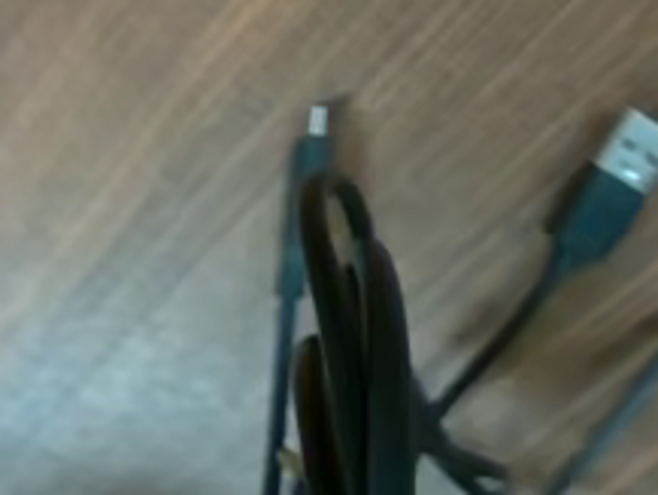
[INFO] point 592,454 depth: 7.9 inches
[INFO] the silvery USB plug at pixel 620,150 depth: 7.6 inches
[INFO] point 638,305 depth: 7.7 inches
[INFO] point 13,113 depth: 9.6 inches
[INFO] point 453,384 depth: 8.3 inches
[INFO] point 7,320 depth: 9.9 inches
